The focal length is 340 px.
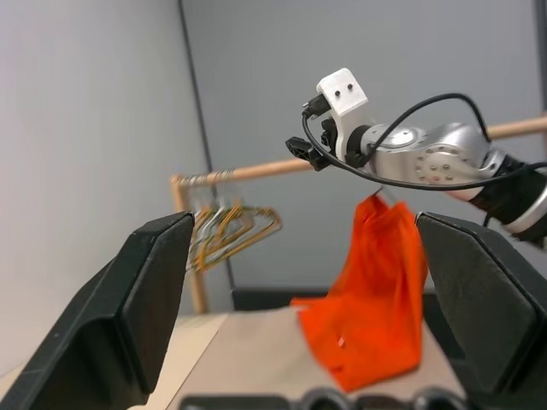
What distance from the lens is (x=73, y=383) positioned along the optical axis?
0.057m

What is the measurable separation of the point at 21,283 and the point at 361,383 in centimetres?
67.3

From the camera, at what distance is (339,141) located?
38.4 centimetres

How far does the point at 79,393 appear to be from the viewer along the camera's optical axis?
0.189 feet

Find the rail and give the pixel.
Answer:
(255, 172)

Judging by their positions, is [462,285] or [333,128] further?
[333,128]

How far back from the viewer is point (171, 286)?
3.21 inches

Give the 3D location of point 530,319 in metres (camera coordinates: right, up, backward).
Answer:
(0.047, -0.021, -0.061)

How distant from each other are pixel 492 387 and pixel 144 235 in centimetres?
8.4

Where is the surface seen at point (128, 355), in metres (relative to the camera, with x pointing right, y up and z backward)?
(-0.028, -0.029, -0.064)

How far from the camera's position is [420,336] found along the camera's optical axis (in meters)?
0.492

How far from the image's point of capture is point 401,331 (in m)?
0.521

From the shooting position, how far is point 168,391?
518mm

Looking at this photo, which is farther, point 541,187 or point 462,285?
point 541,187

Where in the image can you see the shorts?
(376, 299)

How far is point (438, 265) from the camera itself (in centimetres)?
9.5

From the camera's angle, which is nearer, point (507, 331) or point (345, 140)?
point (507, 331)

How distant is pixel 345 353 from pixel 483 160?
1.168 ft

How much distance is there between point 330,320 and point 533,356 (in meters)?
0.574
